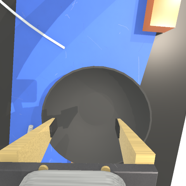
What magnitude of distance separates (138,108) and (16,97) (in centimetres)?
26.2

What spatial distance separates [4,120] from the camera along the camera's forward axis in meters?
0.29

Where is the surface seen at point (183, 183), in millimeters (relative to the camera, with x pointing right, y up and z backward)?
(912, -904, -1201)

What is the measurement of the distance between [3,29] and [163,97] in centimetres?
35.8

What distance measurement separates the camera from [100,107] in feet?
0.88

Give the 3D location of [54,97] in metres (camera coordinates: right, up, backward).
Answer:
(-0.071, -0.008, -0.224)

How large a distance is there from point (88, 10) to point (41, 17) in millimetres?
91

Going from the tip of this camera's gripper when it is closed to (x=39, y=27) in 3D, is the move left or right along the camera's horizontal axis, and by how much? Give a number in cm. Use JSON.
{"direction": "left", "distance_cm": 9.7}

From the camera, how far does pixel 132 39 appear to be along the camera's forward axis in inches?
9.30

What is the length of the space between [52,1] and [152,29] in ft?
0.62

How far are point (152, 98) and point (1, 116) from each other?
351 millimetres

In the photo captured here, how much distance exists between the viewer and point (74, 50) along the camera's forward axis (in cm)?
24.6

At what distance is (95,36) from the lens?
238 mm

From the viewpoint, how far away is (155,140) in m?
0.29

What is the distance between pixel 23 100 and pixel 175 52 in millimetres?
339

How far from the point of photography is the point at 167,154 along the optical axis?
296 mm

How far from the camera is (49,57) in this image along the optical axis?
9.89 inches

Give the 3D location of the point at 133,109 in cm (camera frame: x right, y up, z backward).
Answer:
(8.1, -3.3, -24.1)

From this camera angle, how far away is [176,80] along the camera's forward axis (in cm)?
25.4

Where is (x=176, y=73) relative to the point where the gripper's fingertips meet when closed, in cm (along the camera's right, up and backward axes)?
(18.3, 7.6, -11.3)
